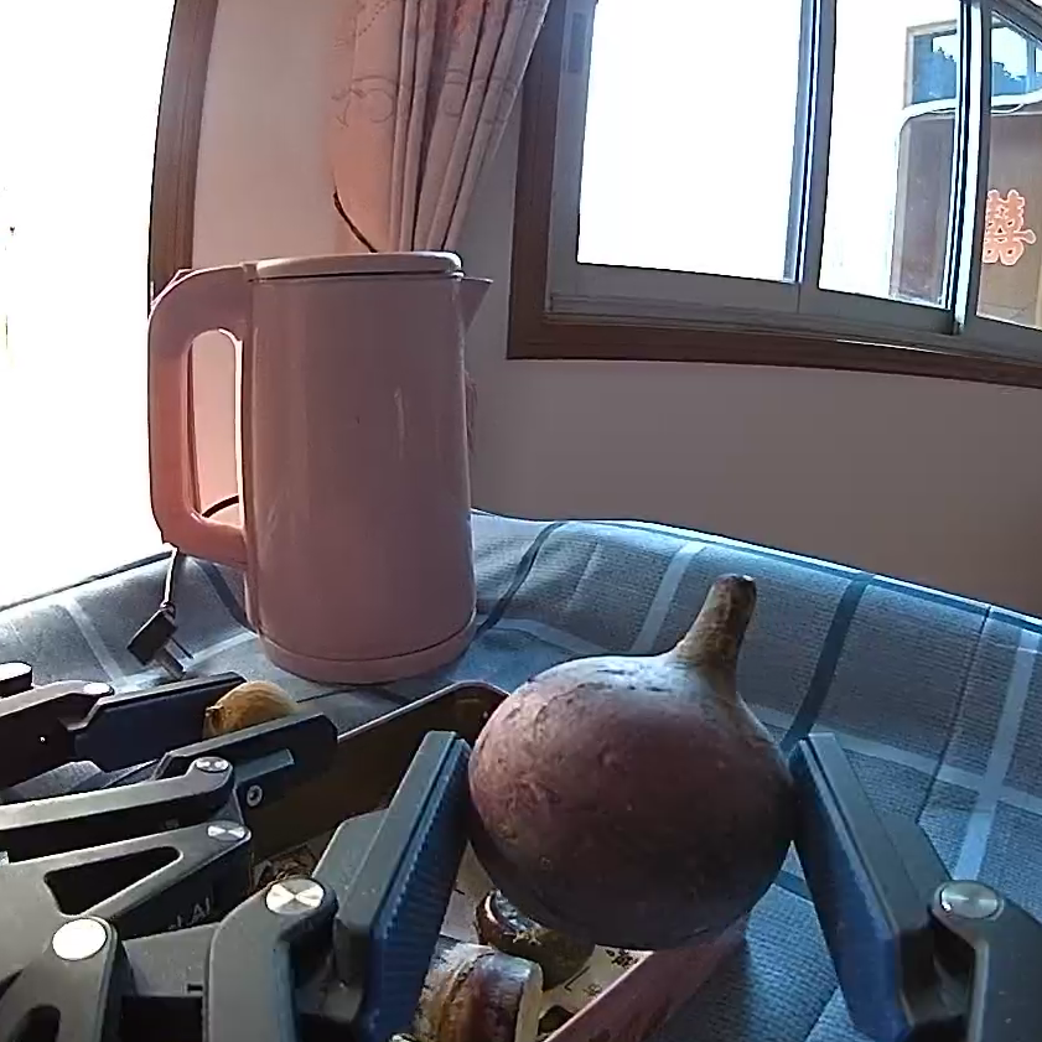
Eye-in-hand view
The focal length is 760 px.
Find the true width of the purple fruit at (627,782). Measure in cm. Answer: 4.3 centimeters
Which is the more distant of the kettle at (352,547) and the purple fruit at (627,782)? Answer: the kettle
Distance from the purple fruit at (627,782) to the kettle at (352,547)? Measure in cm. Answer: 32.3 centimeters
